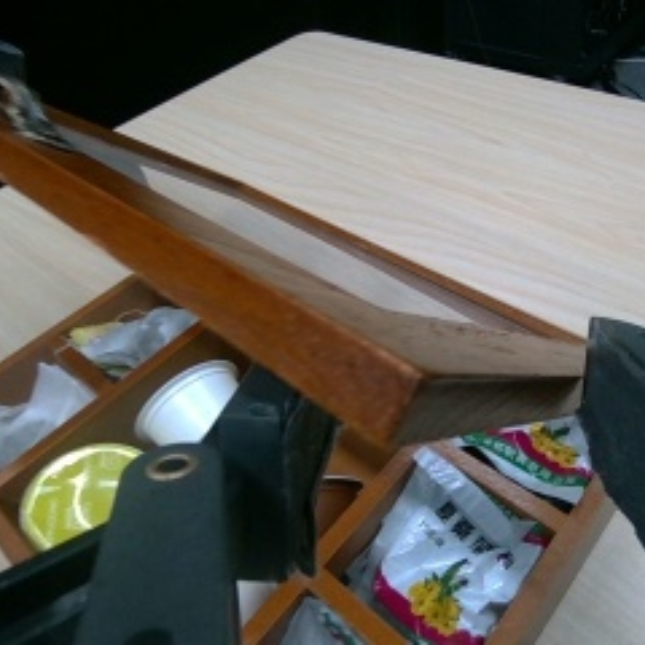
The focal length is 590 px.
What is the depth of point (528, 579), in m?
0.183
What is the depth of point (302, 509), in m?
0.076
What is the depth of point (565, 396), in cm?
9.4
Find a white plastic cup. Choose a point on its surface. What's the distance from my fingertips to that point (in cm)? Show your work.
Where the fingertips would meet: pixel (453, 356), depth ≈ 11.2 cm
White plastic cup: pixel (181, 409), depth ≈ 25.3 cm
Forward = object depth - fingertip depth = 25.3 - 11.2 = 14.1 cm
Right of the fingertips ≈ -10.7 cm
Down from the fingertips ≈ 3.2 cm
Total distance = sqrt(forward^2 + right^2 + down^2) = sqrt(14.1^2 + (-10.7)^2 + 3.2^2) = 18.0 cm
